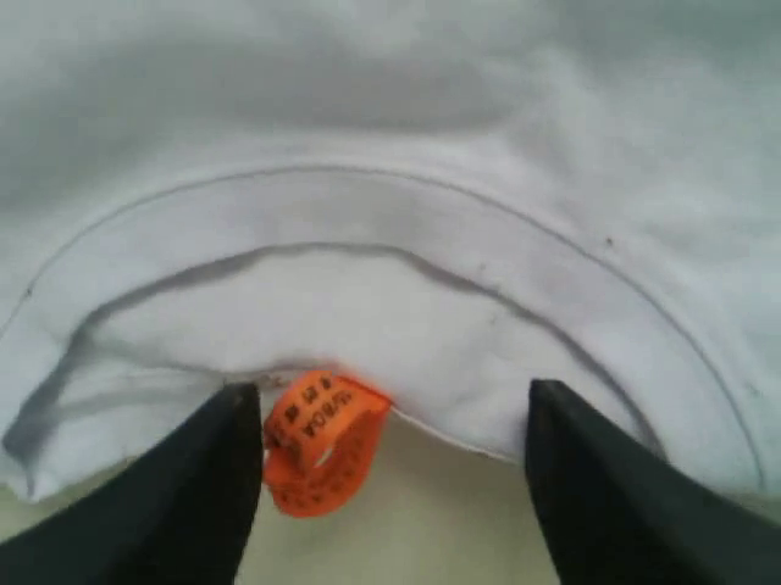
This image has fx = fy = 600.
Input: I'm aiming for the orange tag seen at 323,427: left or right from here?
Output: left
